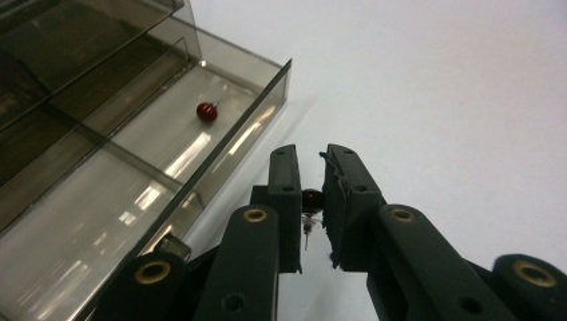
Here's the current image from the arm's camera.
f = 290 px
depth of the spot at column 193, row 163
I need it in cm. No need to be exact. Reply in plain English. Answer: The spot at column 193, row 163 appears at a camera distance of 15 cm.
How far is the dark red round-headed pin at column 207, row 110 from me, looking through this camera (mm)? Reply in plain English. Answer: In camera coordinates, the dark red round-headed pin at column 207, row 110 has a depth of 153 mm.
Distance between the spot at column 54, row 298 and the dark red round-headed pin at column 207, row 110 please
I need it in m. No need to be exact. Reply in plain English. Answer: distance from the spot at column 54, row 298 to the dark red round-headed pin at column 207, row 110 is roughly 0.10 m
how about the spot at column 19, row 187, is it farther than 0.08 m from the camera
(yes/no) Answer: Yes.
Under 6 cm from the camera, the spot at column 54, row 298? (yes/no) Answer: No.
